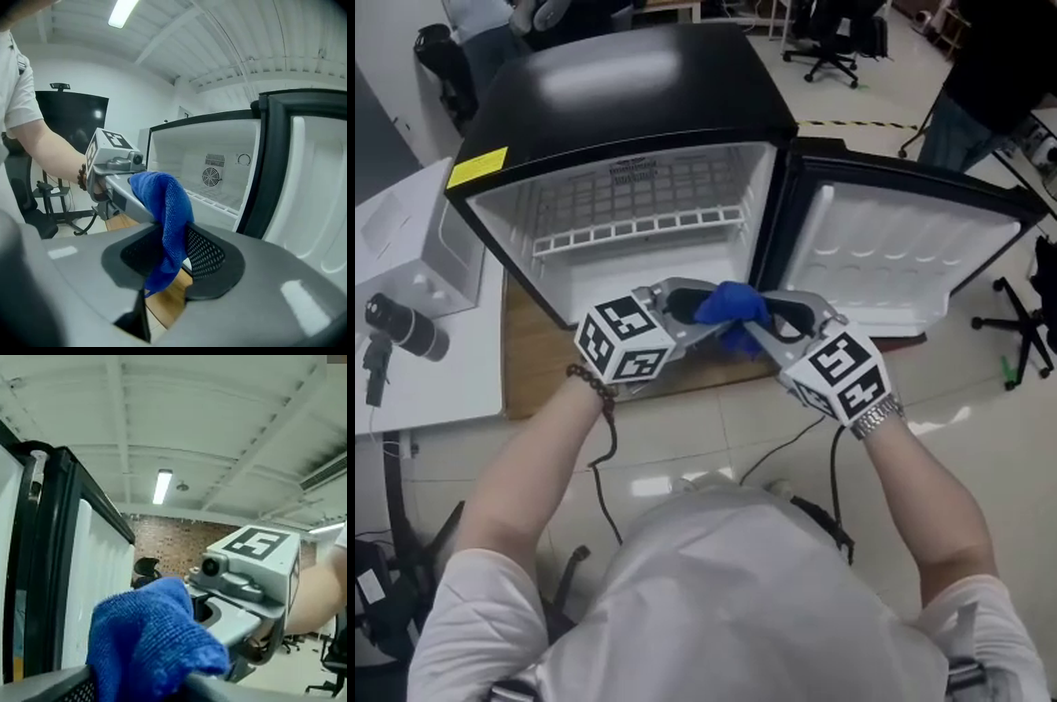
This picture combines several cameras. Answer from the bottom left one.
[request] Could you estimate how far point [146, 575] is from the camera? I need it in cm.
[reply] 154.2cm
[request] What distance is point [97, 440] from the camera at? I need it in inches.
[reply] 96.7in
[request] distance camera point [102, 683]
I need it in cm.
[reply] 7.0cm
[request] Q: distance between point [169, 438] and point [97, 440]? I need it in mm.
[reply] 979mm
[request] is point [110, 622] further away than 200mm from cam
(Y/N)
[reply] N
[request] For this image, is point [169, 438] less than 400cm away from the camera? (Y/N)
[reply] Y
